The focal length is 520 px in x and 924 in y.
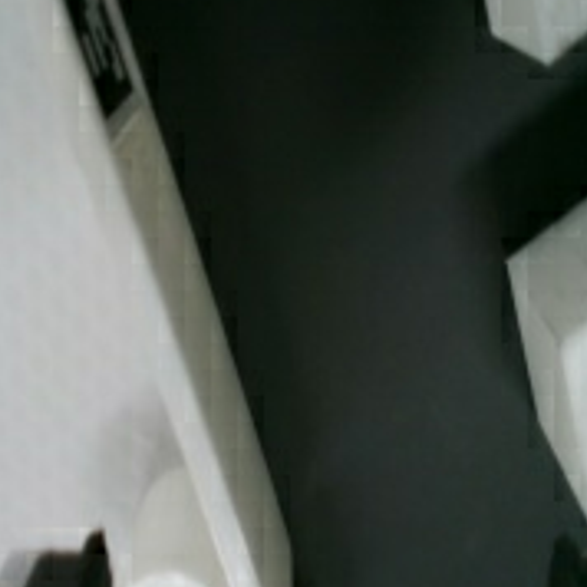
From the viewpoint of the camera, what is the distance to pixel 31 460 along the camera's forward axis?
147 mm

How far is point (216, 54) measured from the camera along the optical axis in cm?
12.7

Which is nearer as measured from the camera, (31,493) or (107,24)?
(107,24)

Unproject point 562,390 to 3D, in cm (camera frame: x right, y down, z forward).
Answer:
(6.2, 1.3, 12.0)

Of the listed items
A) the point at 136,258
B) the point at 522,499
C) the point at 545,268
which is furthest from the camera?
the point at 522,499

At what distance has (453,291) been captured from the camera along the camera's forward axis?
142 mm

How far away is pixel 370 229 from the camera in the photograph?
0.452 ft

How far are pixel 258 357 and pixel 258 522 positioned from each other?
2.6 centimetres

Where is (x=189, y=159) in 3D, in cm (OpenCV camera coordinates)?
(-2.6, -1.9, 13.3)

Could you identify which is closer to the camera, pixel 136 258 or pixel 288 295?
pixel 136 258

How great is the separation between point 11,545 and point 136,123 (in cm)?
8.7

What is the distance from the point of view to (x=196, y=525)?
0.432 ft

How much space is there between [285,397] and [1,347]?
7.7 centimetres

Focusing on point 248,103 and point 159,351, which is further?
point 248,103

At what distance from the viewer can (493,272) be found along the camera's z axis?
14.1cm

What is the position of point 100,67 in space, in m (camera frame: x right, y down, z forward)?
(-0.039, -0.025, 0.105)

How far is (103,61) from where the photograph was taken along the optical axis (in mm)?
107

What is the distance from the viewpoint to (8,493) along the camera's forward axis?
149 millimetres

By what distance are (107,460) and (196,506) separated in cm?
3.0

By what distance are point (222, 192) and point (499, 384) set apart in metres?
0.083

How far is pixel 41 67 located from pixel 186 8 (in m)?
0.035

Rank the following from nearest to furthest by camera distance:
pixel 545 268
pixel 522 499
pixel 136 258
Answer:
pixel 136 258
pixel 545 268
pixel 522 499

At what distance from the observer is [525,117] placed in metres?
0.132
